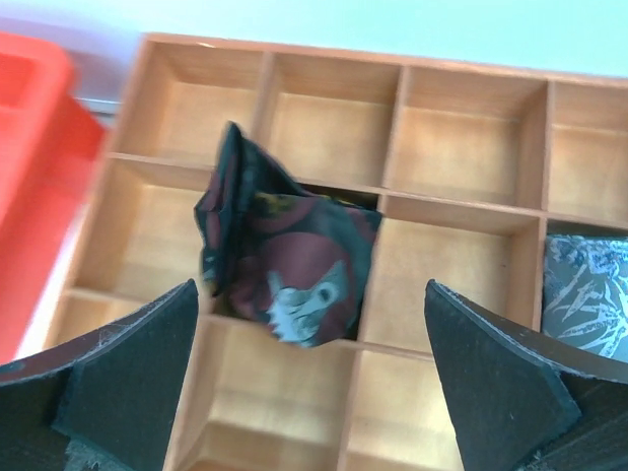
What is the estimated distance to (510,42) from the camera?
0.696ft

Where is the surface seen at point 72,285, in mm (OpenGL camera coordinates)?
(-136, -28, -222)

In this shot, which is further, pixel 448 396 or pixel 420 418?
pixel 420 418

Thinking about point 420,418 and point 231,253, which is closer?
point 231,253

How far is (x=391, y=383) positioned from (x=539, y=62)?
0.204 meters

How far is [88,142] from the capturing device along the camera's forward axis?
0.883ft

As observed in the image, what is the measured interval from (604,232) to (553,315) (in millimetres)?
57

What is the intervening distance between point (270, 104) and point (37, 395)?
0.754 feet

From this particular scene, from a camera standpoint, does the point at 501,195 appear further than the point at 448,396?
Yes

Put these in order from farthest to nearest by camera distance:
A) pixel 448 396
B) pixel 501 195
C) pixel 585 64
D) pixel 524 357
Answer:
pixel 501 195 > pixel 585 64 > pixel 448 396 > pixel 524 357

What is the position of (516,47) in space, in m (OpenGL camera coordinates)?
(0.111, 0.103, -0.215)

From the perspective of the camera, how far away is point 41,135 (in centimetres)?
22.0

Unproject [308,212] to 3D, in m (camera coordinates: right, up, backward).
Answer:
(-0.002, 0.010, -0.179)

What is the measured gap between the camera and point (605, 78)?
222 millimetres

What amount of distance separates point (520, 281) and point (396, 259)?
0.236ft

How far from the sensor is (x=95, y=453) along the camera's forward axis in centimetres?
8.0

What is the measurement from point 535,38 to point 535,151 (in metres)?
0.061

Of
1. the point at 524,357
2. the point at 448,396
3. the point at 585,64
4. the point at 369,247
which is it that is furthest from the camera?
the point at 585,64

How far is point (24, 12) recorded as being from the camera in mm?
260

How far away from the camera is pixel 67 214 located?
0.272 meters

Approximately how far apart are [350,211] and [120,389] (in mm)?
120

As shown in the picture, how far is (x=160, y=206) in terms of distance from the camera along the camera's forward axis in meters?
0.275

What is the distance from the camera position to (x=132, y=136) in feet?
0.834
